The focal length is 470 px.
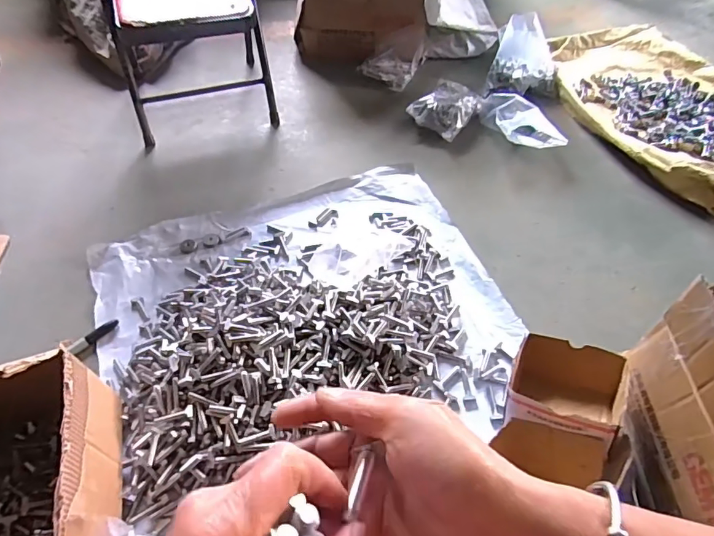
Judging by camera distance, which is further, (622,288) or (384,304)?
(622,288)

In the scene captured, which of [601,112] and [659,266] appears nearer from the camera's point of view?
[659,266]

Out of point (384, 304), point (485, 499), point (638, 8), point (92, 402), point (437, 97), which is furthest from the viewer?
point (638, 8)

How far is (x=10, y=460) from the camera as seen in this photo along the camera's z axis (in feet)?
2.061

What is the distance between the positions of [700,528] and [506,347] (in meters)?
0.624

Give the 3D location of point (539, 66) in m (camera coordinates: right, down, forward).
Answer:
(0.482, -0.531, 1.240)

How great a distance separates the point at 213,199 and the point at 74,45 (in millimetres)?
864

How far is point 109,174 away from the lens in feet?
3.474

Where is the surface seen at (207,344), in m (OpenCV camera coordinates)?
(-0.230, 0.117, 0.721)

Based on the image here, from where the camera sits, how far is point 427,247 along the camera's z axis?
3.078ft

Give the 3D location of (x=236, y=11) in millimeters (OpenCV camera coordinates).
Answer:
(-252, -537, 984)

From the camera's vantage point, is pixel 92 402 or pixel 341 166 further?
pixel 341 166

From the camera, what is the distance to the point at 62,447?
532mm

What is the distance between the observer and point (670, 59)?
1365 mm

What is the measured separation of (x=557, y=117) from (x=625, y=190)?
0.292 meters

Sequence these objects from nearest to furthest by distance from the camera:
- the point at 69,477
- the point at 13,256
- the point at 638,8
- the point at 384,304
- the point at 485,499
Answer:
the point at 485,499, the point at 69,477, the point at 384,304, the point at 13,256, the point at 638,8

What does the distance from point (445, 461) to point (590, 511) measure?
0.062m

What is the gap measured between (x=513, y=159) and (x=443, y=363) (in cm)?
60.2

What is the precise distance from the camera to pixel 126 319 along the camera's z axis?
841 mm

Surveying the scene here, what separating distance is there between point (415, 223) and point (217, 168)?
48.0cm

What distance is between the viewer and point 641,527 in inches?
7.61

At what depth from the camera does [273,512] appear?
175 millimetres

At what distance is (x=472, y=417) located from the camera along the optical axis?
744 millimetres
